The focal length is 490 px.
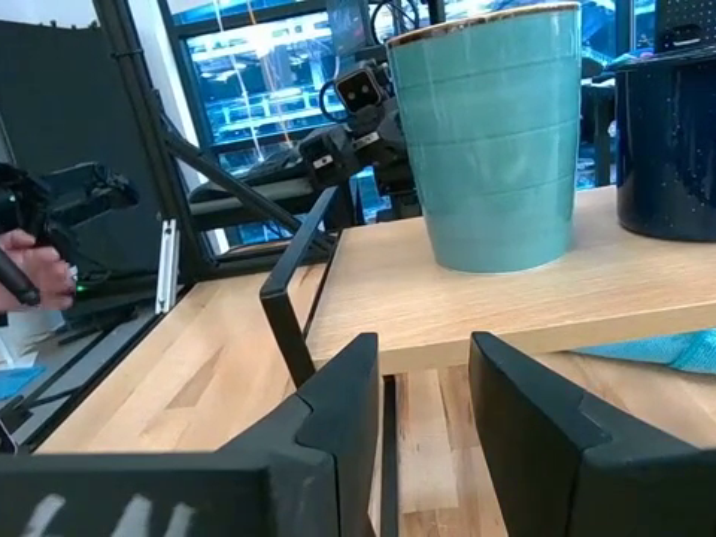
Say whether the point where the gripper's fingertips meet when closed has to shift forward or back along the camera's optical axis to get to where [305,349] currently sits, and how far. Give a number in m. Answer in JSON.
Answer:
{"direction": "forward", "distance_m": 0.088}

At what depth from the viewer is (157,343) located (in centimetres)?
60.4

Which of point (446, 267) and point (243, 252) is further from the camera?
point (243, 252)

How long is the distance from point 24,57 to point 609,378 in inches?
136.40

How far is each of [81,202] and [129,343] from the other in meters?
0.416

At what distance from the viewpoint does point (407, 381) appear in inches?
16.82

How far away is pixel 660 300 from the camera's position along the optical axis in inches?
7.46

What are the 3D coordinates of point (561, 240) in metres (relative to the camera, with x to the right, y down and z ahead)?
(0.107, -0.014, 0.249)

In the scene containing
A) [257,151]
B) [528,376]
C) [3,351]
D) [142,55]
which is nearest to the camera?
[528,376]

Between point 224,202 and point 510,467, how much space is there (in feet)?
3.428

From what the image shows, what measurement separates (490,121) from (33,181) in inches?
32.29

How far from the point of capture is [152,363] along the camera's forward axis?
21.96 inches

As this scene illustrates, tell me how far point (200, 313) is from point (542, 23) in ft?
1.915

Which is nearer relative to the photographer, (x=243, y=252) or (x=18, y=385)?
(x=243, y=252)

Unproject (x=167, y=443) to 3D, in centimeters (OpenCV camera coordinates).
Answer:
(-15.8, 14.6, 40.9)

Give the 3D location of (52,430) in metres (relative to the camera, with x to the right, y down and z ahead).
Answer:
(-0.285, 0.152, 0.465)

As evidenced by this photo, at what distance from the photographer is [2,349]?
2749 millimetres

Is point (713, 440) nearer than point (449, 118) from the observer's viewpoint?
No

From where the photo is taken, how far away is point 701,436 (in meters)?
0.304

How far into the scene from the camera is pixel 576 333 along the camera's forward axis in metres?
0.189

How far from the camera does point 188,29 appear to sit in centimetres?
338.4

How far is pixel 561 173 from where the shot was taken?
0.757 ft

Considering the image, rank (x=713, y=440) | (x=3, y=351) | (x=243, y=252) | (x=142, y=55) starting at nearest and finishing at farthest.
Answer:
(x=713, y=440), (x=142, y=55), (x=243, y=252), (x=3, y=351)

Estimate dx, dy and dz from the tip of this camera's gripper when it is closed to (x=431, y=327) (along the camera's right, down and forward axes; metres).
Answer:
(0.015, 0.007, 0.099)

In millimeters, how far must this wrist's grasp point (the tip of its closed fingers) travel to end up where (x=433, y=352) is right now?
90

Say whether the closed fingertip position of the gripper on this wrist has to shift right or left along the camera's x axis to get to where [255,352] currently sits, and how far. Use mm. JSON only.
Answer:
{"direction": "left", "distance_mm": 127}

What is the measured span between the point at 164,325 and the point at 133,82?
0.351 metres
